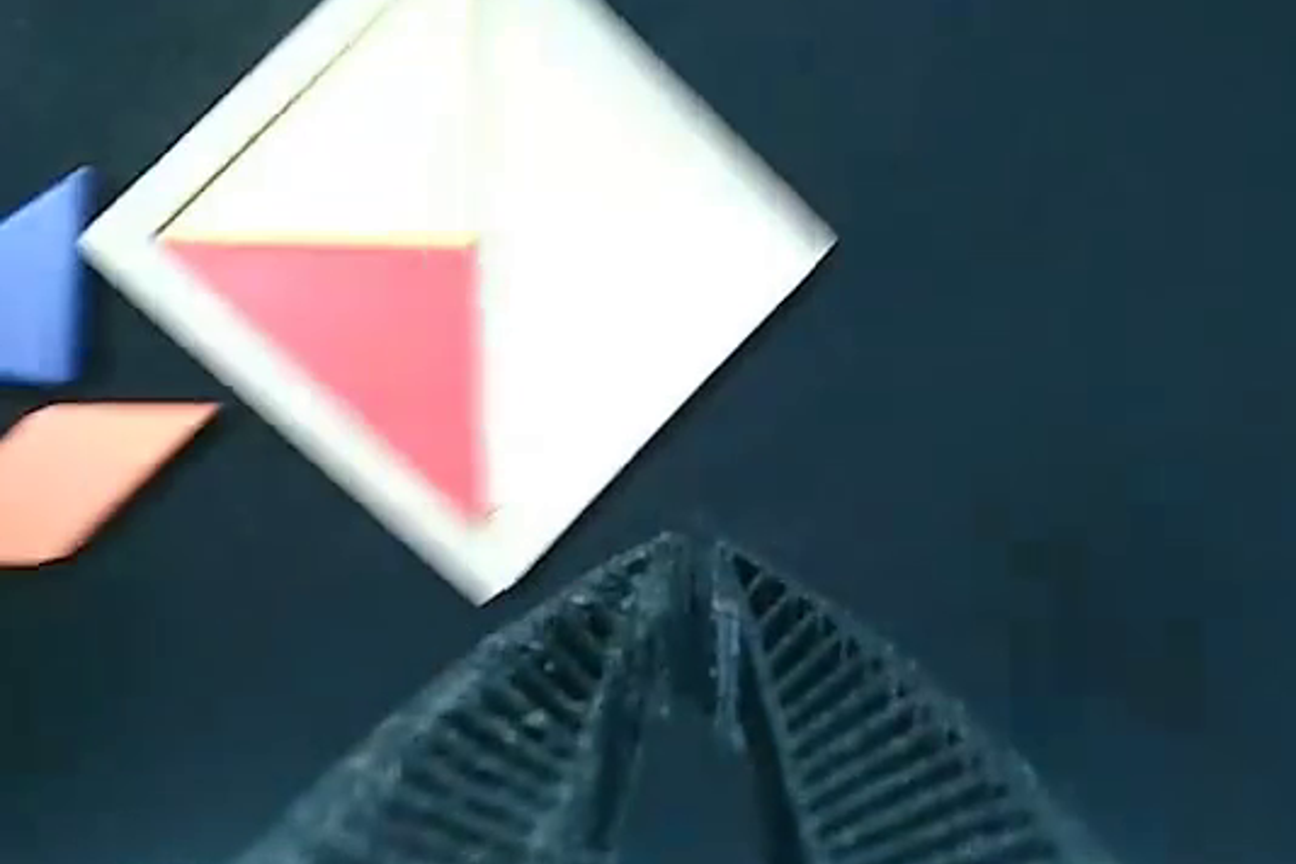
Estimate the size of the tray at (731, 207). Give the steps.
Real size ≈ 12.2 cm
Edges: (269, 53), (651, 437)
Apparent size = √((651 - 269)² + (437 - 53)²) = 542 px
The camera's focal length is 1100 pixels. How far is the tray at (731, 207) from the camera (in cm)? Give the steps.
Distance from the camera = focal length × real size / apparent size = 1100 × 12.2 / 542 = 24.8 cm
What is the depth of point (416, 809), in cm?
8.7
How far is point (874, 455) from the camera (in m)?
0.29
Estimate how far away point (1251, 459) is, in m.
0.31
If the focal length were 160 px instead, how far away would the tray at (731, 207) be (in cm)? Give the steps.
Distance from the camera = focal length × real size / apparent size = 160 × 12.2 / 542 = 3.6 cm
